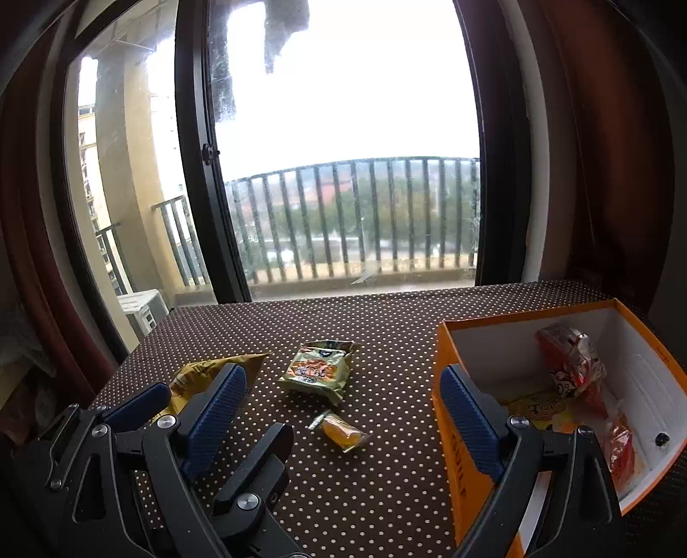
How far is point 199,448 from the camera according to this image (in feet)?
0.215

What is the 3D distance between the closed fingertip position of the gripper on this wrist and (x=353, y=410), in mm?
197

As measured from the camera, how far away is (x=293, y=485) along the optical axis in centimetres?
21.5

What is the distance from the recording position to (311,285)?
77.2 centimetres

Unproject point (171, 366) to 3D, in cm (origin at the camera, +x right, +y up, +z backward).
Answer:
(-30.7, -12.6, -39.3)

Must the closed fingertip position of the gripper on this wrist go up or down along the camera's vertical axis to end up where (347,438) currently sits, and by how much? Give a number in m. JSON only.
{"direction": "down", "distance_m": 0.109}

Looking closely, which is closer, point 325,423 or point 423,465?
point 423,465

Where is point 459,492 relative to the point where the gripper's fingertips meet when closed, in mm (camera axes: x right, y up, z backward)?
(99, -131, -35)

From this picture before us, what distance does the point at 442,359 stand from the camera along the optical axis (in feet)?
0.791

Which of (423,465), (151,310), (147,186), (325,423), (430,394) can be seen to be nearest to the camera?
(423,465)

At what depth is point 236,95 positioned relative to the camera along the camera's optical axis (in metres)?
0.494

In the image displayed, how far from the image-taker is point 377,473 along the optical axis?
0.222 metres

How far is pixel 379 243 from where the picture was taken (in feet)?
2.299

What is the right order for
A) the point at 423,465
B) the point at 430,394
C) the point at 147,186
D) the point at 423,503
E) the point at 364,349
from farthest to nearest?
the point at 147,186, the point at 364,349, the point at 430,394, the point at 423,465, the point at 423,503

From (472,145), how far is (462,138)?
0.105 ft

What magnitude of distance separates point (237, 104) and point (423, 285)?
28.53 inches

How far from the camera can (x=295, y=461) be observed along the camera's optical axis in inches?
9.50

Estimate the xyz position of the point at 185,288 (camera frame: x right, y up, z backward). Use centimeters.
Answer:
(-153.4, 7.7, -226.5)

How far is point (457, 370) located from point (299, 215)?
637 mm

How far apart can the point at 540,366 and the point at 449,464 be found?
160mm

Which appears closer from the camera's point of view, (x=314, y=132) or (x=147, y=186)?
(x=314, y=132)

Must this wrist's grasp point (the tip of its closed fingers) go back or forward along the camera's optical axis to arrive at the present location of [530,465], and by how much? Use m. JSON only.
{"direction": "back", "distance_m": 0.081}

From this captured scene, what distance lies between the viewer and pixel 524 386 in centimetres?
26.0

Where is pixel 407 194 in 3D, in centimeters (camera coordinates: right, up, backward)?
(16.5, 25.9, -62.9)

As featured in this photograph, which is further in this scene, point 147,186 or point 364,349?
point 147,186

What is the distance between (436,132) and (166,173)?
91.45 inches

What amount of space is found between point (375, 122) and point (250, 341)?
56.2cm
